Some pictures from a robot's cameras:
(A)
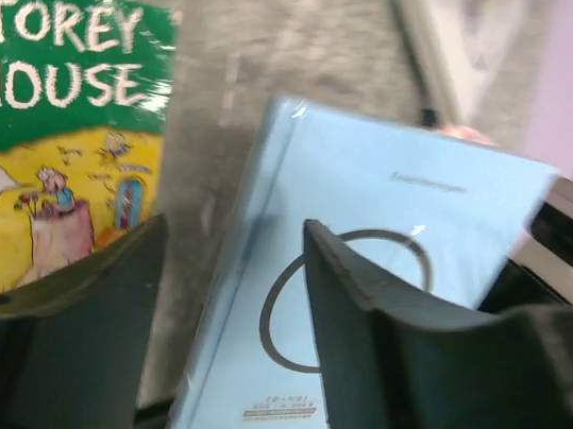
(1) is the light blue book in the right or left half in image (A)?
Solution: Right
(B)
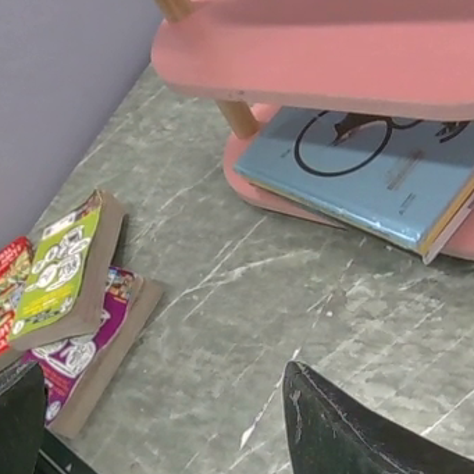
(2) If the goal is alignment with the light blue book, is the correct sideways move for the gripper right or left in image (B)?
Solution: Right
